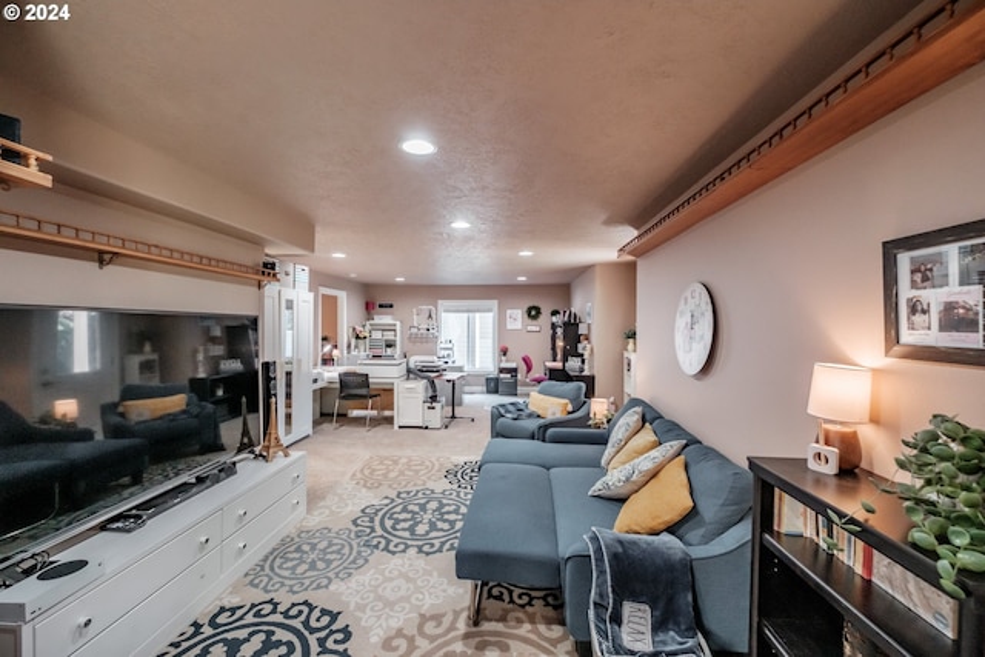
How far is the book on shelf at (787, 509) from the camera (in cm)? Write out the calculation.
Edges: (786, 493), (786, 534)
Actual size ~ 13.6 cm
Size in pixels = 534 - 493 = 41 px
Focal length ~ 400 px
Depth = focal length * actual size / size in pixels = 400 * 13.6 / 41 = 132.7 cm
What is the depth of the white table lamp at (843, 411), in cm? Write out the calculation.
Edges: (843, 364), (831, 474)
Actual size ~ 35.1 cm
Size in pixels = sqrt((843 - 831)**2 + (474 - 364)**2) = 111 px
Depth = focal length * actual size / size in pixels = 400 * 35.1 / 111 = 126.5 cm
